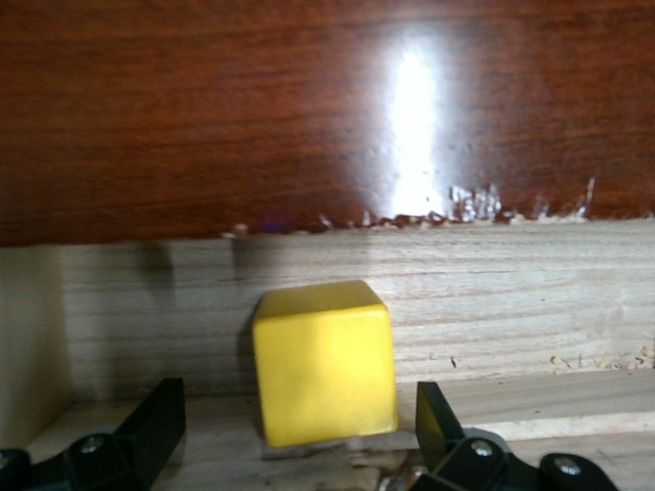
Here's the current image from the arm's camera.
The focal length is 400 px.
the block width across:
2.0 inches
